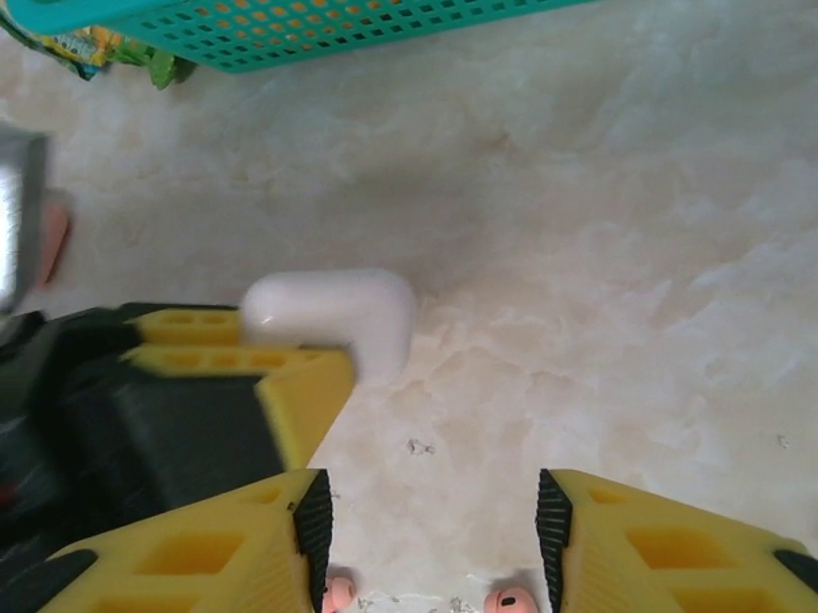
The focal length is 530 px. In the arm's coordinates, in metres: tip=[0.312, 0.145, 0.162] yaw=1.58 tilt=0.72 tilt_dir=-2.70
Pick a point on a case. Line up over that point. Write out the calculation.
Case: at (340, 312)
Where the gripper would land: (552, 436)
Offset right in the picture ≈ -0.053 m
Offset up in the picture ≈ 0.043 m
Picture right, in the arm's axes = (cos(yaw), sin(yaw)) = (cos(1.58), sin(1.58)) = (-0.009, 1.000)
Picture up, in the arm's axes = (-sin(yaw), cos(yaw)) = (-1.000, -0.009)
Move = offset right × picture right + offset up × picture up = -0.053 × (-0.009, 1.000) + 0.043 × (-1.000, -0.009) = (-0.043, -0.053) m
New position = tip + move = (0.312, 0.145) + (-0.043, -0.053) = (0.269, 0.092) m
Length of the move = √((-0.043)² + (-0.053)²) = 0.068 m
Lined up to begin with (within 0.02 m)? 0.068 ≥ 0.02, so no
